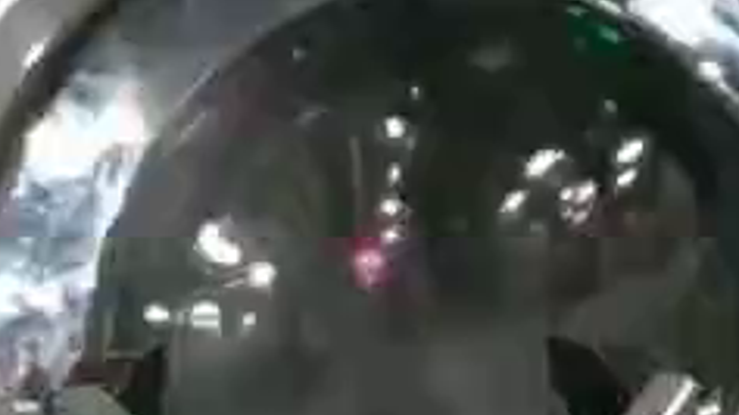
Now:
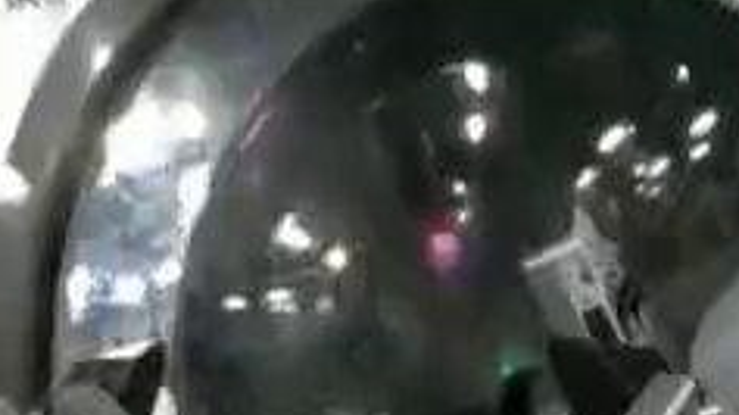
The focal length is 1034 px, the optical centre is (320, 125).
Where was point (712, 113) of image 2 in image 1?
[638, 143]
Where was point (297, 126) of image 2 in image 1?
[223, 141]
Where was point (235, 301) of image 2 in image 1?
[156, 312]
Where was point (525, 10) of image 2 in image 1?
[457, 33]
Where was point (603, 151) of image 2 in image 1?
[531, 175]
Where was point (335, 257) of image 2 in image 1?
[261, 271]
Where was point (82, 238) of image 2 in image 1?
out of view
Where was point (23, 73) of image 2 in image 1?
out of view
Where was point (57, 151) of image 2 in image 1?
out of view
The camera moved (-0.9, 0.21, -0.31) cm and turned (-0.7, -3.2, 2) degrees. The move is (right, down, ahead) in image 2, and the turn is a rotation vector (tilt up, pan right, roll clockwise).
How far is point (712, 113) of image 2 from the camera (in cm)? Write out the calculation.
Match in image 1: (638, 143)
Lens distortion: small
Without the rotation = (638, 143) rotated by (0.7, 3.2, -2) degrees = (703, 118)
Shift in x = 703 − 712 = -9 px, too small to triangulate
Depth ≈ 60.9 cm
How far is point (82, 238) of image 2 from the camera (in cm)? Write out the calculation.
Match in image 1: out of view, so can't triangulate
Depth ≈ 53.6 cm
